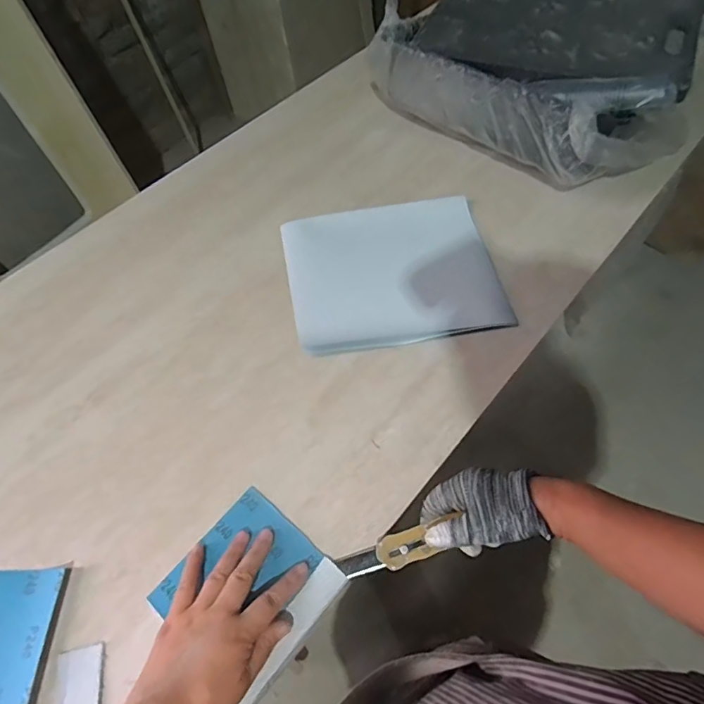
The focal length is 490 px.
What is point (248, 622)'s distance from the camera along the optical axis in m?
0.429

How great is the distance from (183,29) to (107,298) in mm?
1518

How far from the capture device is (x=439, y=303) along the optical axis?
0.627m

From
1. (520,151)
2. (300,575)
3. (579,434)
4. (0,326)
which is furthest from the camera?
(579,434)

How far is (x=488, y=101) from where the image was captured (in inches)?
25.83

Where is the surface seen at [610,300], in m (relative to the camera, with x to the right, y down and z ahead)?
(0.903, -0.181, 1.718)

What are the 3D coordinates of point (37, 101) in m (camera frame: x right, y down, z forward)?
(-0.829, -0.660, 1.294)

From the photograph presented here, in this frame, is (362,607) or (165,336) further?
(362,607)

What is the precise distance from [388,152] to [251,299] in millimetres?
324

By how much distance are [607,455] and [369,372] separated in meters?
1.095

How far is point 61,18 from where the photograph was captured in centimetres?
142.8

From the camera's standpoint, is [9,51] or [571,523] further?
[9,51]

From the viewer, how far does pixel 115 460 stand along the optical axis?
0.542m

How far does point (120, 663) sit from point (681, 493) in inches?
56.02

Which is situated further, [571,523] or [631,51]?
[631,51]

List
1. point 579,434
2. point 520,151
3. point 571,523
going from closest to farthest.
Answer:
point 571,523 < point 520,151 < point 579,434

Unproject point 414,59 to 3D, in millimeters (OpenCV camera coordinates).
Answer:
(86, -405, 679)

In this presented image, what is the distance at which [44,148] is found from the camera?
4.599 feet

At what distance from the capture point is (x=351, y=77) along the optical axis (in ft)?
2.879

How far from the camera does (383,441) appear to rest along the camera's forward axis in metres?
0.544

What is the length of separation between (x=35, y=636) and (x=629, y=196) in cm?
88.0

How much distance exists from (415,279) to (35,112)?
1.278m

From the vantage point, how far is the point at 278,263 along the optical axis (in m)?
0.666
